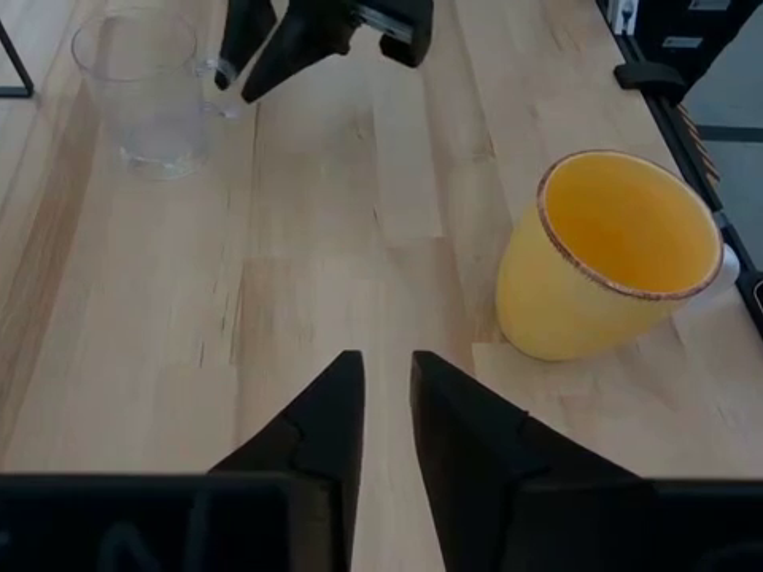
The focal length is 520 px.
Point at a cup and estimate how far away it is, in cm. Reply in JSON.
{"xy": [615, 255], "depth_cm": 29.1}
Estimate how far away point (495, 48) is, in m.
0.476
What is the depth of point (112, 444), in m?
0.270
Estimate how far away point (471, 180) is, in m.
0.388
